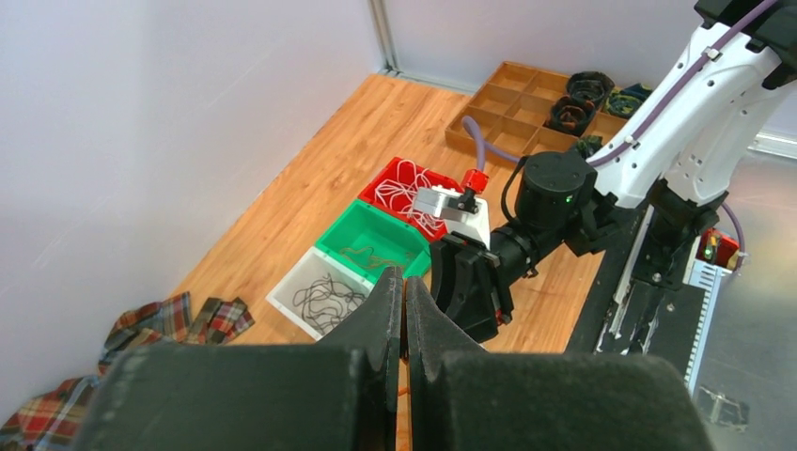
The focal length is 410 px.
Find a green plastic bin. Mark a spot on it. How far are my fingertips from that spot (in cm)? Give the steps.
Where the fingertips would meet: at (403, 280), depth: about 14.9 cm
Green plastic bin: at (372, 241), depth: about 78.7 cm
Ahead = object depth - fingertip depth = 78.7 - 14.9 = 63.8 cm
Right of the fingertips: about -6.3 cm
Down from the fingertips: about 0.5 cm
Total distance = sqrt(ahead^2 + right^2 + down^2) = sqrt(63.8^2 + (-6.3)^2 + 0.5^2) = 64.1 cm
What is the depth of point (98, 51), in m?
0.573
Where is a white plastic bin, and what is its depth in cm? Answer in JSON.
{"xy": [314, 265], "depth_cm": 71.5}
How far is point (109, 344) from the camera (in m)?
0.728
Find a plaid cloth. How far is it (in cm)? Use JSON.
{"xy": [39, 427], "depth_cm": 62.7}
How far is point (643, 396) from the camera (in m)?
0.032
